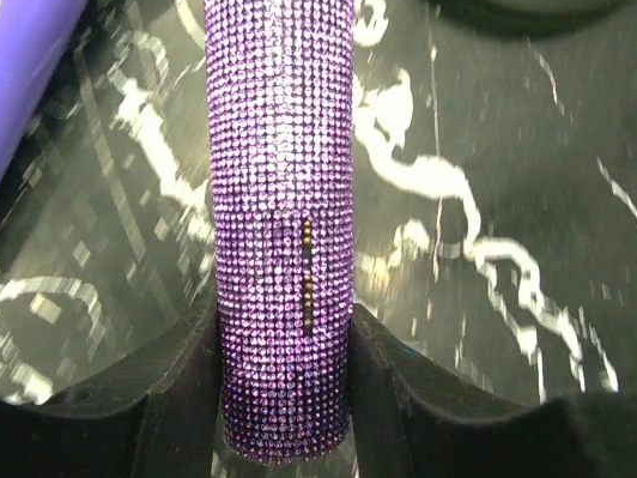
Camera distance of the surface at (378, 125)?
The camera is 16.3 centimeters from the surface at (378, 125).
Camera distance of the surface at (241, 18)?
The camera is 11.4 centimeters from the surface at (241, 18).
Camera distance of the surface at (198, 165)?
The camera is 16.1 centimeters from the surface at (198, 165).
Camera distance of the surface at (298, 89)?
The camera is 11.5 centimeters from the surface at (298, 89).
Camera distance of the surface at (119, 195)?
The camera is 16.0 centimeters from the surface at (119, 195).
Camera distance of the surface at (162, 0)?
The camera is 15.4 centimeters from the surface at (162, 0).
